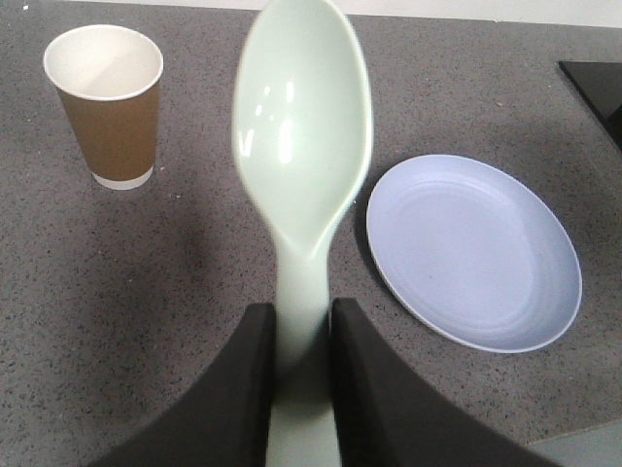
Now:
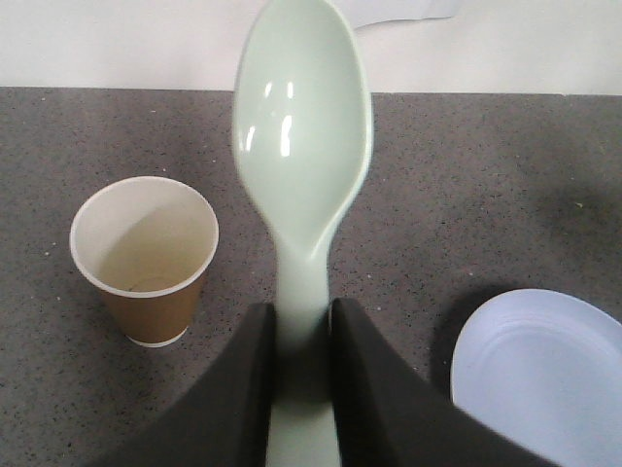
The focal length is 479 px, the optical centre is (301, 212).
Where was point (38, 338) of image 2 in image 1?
[20, 178]
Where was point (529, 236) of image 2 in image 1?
[451, 126]
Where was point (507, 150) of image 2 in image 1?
[439, 61]
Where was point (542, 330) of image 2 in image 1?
[453, 189]
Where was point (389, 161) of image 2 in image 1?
hidden
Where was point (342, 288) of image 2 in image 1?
hidden
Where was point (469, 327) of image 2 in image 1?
[387, 180]
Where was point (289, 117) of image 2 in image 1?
moved
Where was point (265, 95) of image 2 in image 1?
moved
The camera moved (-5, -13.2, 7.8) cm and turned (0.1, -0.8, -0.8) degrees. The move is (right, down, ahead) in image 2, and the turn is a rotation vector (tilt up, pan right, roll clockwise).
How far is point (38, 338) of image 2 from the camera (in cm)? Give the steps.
In image 1: (20, 178)
Lens distortion: small
Corrected for the turn = (20, 178) rotated by (-0.1, 0.8, 0.8) degrees = (29, 175)
Disparity in y = 175 - 338 = -163 px
Pixels from centre = 175 - 212 = -37 px
Depth = (focal length · move down - pixels from centre · move ahead) / disparity = (479 · (-13.2) - (-37) · 7.8) / (-163) = (-6322.8 - (-288.6)) / (-163) = -6034.2 / (-163) = 37.0 cm
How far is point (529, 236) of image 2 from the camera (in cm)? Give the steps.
In image 1: (451, 126)
Lens distortion: small
Corrected for the turn = (451, 126) rotated by (-0.1, 0.8, 0.8) degrees = (460, 129)
Disparity in y = 129 - 236 = -107 px
Pixels from centre = 129 - 212 = -83 px
Depth = (focal length · move down - pixels from centre · move ahead) / disparity = (479 · (-13.2) - (-83) · 7.8) / (-107) = (-6322.8 - (-647.4)) / (-107) = -5675.4 / (-107) = 53.0 cm
